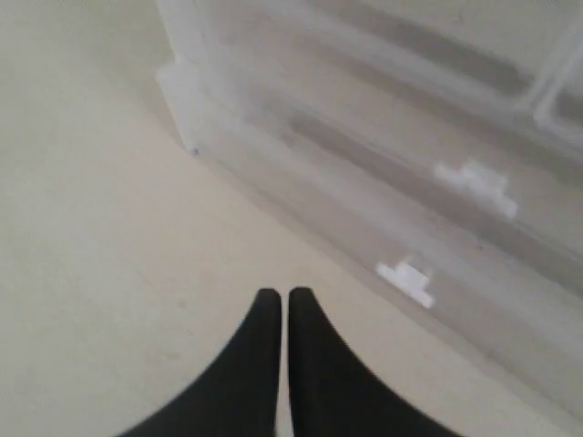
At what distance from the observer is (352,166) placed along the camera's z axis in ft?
0.936

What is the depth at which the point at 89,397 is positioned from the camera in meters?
0.223

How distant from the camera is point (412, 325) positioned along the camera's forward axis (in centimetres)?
23.3

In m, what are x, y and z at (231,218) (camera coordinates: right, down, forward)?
(-0.036, 0.012, 0.275)

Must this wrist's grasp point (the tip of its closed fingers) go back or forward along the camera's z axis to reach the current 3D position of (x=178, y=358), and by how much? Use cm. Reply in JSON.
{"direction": "forward", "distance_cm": 11.1}

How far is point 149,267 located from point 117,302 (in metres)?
0.025

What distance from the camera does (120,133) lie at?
0.320m

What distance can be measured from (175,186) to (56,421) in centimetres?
14.2

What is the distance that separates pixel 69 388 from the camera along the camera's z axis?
0.226 meters

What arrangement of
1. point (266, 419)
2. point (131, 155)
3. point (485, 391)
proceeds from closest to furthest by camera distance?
point (266, 419)
point (485, 391)
point (131, 155)

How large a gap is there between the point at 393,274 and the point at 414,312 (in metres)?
0.022

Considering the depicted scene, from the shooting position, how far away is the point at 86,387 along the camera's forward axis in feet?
0.741

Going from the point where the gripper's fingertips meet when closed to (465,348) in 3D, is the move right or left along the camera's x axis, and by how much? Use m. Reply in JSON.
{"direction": "right", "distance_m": 0.088}

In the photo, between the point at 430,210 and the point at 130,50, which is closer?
the point at 430,210

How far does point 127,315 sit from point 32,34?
28.6 centimetres

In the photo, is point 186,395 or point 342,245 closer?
point 186,395

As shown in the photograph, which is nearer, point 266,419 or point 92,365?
point 266,419

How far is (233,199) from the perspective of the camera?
0.927 ft

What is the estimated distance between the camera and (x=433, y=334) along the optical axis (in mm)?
230

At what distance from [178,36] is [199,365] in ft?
0.567

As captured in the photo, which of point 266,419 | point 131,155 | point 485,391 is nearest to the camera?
point 266,419

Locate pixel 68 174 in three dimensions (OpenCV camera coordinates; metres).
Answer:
(-0.148, -0.016, 0.302)

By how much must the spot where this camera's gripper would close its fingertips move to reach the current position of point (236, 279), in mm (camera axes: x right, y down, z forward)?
(-30, 14, 132)

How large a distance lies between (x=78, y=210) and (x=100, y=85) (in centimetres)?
11.5

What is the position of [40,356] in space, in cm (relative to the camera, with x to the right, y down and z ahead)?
(-13.0, 8.2, 23.6)

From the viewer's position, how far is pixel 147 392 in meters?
0.223

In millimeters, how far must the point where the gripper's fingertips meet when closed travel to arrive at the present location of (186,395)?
53
